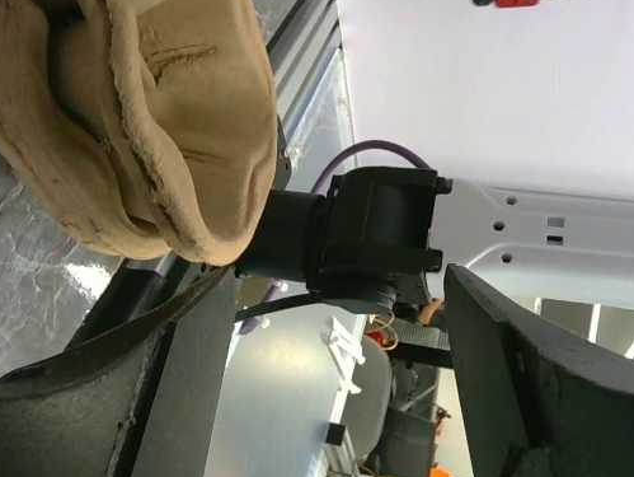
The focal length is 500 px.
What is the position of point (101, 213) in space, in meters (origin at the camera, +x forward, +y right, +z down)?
(0.154, -0.065, -0.008)

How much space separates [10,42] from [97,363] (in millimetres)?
89

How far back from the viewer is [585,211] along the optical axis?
261mm

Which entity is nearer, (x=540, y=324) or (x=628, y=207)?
(x=540, y=324)

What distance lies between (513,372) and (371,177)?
0.219 meters

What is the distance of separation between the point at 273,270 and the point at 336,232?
6.0cm

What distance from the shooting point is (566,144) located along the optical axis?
1.907ft

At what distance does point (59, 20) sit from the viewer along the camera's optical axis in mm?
132

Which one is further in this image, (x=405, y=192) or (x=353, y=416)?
(x=353, y=416)

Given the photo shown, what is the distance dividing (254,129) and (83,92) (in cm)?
8.6

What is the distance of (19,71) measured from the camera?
125mm

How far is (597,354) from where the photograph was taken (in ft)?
0.269

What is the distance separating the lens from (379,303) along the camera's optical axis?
291mm

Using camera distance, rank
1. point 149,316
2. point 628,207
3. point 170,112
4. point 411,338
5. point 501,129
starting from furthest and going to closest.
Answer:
point 411,338, point 501,129, point 628,207, point 170,112, point 149,316

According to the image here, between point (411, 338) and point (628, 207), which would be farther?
point (411, 338)

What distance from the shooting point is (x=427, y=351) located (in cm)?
431.2

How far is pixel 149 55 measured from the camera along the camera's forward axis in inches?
7.67

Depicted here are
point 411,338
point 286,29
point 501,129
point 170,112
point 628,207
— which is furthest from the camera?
point 411,338

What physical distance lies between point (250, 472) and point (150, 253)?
1.173 feet

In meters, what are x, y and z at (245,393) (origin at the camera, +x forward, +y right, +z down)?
(0.432, -0.060, 0.132)

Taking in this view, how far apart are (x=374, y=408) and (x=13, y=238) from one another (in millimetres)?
1191

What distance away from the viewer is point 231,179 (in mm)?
192

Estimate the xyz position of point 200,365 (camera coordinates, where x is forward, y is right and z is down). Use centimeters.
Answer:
(11.7, -2.7, 2.9)
